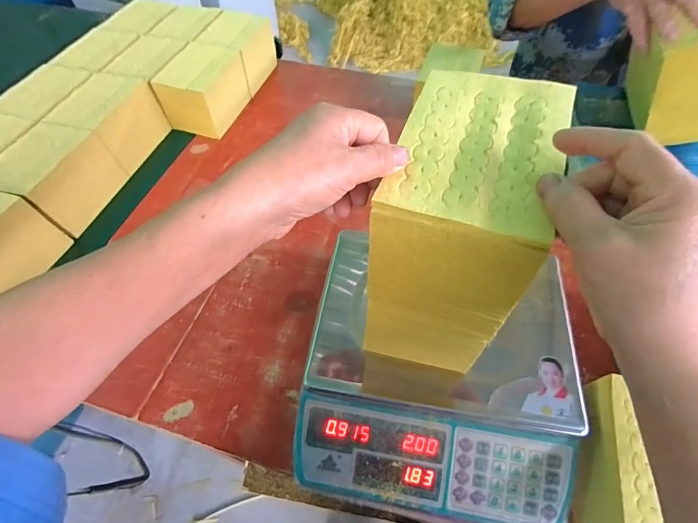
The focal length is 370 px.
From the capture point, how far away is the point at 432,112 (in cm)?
29.4

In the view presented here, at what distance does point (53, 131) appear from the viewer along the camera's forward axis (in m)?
0.642

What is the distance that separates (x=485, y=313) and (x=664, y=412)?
128 millimetres

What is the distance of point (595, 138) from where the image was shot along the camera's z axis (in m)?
0.223

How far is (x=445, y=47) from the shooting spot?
775 millimetres

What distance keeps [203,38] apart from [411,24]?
6.891 feet

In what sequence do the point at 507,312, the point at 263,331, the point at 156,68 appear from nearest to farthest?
the point at 507,312 → the point at 263,331 → the point at 156,68

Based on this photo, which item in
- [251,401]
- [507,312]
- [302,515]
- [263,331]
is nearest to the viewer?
[507,312]

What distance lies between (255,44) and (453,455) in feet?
2.920

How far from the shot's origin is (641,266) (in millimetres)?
186

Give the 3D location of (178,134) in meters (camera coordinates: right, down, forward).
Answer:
(-0.379, -0.283, 0.823)

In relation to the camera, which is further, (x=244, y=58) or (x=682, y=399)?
(x=244, y=58)

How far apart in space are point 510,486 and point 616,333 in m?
0.273

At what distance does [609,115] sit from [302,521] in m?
1.303

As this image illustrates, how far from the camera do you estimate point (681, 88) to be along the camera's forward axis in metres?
0.525

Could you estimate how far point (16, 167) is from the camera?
58.6 centimetres

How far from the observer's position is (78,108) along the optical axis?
0.678 meters

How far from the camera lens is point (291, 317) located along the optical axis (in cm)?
56.3

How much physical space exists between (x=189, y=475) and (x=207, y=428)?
3.023ft

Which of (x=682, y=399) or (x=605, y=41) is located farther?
(x=605, y=41)

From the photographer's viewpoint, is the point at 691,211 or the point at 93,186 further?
the point at 93,186

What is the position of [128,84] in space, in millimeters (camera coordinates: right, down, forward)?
(-422, -338, 707)

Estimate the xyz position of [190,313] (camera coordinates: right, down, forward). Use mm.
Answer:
(-240, 79, 557)
